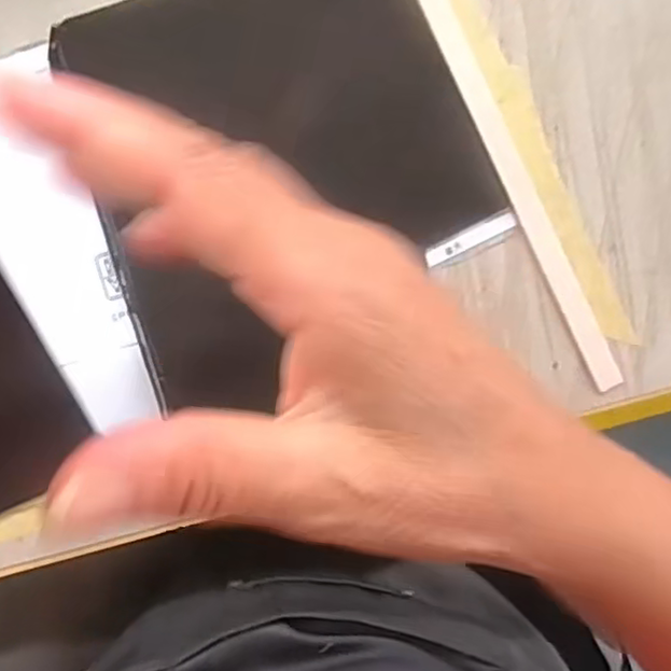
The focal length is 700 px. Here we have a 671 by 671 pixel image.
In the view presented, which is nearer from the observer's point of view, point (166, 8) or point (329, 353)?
point (329, 353)

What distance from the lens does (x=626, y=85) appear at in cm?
29.2

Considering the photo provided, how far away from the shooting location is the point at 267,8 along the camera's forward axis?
27.8 centimetres

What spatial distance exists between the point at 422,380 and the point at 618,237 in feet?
0.579

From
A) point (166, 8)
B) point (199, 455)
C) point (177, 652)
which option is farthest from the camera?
point (177, 652)

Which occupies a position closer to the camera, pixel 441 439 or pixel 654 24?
pixel 441 439

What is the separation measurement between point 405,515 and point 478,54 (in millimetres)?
202

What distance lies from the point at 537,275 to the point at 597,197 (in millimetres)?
37

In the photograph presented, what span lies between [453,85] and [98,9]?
140mm

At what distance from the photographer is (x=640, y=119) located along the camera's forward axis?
29.4cm

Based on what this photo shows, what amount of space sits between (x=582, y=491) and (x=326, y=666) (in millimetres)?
198

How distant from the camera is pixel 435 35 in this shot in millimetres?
281

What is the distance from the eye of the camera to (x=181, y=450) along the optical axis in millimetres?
131

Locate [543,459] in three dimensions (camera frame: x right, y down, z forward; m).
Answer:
(0.045, 0.028, 0.165)

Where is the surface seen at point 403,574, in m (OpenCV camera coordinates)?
(0.038, 0.141, 0.413)

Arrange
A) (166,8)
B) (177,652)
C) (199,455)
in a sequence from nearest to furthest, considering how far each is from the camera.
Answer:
(199,455) < (166,8) < (177,652)

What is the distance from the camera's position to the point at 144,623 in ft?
1.154

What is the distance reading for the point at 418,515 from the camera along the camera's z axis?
153mm

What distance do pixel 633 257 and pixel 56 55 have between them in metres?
0.239

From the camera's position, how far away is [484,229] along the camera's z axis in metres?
0.287

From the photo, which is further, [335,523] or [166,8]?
[166,8]

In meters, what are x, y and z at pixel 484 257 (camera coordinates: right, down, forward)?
(0.056, -0.030, 0.291)

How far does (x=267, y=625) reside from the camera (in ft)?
1.094
